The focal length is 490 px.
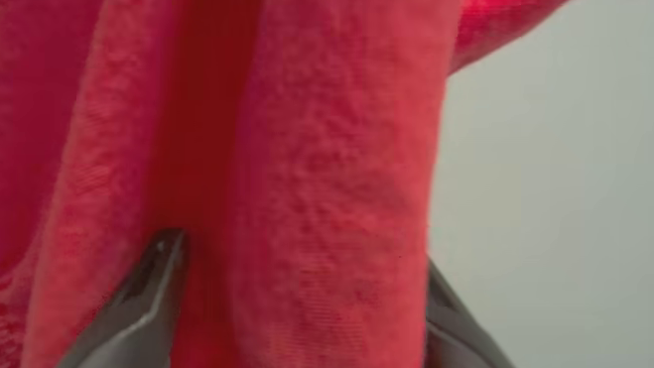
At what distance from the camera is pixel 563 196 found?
0.615 meters

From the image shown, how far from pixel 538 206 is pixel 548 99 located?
0.127 meters

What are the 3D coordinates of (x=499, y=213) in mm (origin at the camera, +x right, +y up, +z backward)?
(219, -38, -653)

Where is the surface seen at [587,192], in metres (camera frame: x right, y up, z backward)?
(0.300, -0.011, -0.603)

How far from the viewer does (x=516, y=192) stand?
2.096 ft

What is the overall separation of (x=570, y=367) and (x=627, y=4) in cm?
43.4

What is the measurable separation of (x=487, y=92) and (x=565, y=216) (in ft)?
0.576

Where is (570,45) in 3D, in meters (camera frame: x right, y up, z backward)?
(0.260, 0.148, -0.575)

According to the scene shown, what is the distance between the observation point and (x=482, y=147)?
2.120 feet

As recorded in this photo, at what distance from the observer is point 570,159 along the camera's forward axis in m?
0.604

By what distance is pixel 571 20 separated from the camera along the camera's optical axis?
56.7 cm

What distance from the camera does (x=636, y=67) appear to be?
21.73 inches

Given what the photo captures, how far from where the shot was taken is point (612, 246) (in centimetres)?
60.2

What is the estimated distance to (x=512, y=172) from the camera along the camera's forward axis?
2.086 ft

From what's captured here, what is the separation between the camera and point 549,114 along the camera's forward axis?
60.3cm
